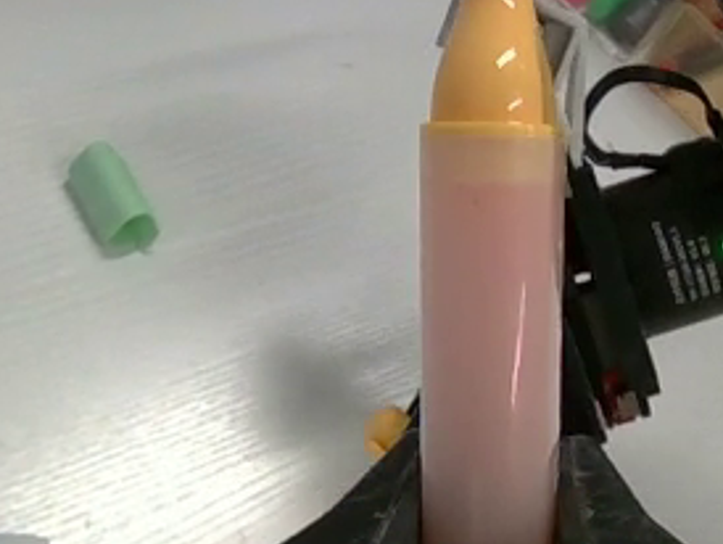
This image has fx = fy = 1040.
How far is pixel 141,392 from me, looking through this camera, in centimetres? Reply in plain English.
Measured from the camera, pixel 141,392 is 41.8 cm away.
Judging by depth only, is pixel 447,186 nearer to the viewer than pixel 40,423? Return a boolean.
True
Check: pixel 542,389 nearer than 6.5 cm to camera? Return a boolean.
False
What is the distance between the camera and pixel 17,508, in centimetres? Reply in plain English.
The depth of pixel 17,508 is 38.2 cm.
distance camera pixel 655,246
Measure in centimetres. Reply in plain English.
In camera coordinates, pixel 655,246 has a depth of 33.3 cm.
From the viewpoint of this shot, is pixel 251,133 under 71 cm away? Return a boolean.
True
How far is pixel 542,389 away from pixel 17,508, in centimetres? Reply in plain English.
Straight-line distance, pixel 542,389 to pixel 17,508: 31.6 cm.
